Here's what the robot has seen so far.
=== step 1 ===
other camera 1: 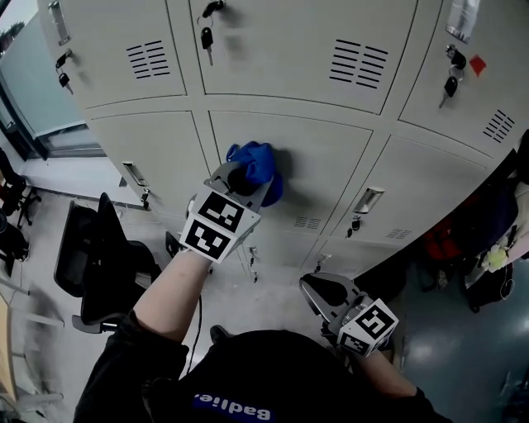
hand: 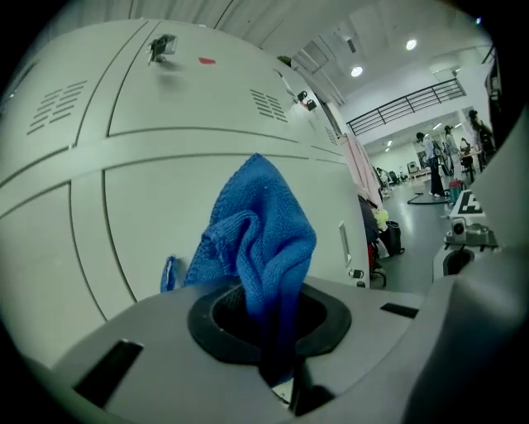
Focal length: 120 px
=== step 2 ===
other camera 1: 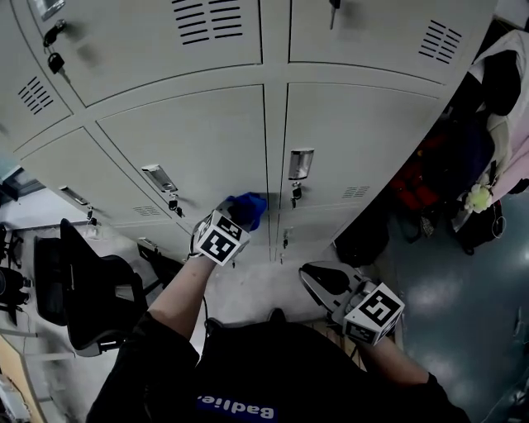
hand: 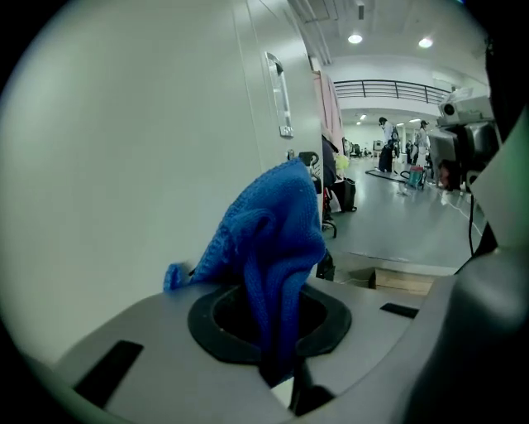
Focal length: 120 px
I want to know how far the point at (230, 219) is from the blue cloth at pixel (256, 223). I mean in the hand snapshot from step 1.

0.017 m

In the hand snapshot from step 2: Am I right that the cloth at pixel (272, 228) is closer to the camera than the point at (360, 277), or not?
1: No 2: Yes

2

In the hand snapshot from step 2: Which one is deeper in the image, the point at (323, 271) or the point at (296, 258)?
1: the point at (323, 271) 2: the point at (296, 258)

1

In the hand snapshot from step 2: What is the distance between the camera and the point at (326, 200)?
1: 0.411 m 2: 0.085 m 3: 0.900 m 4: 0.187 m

3

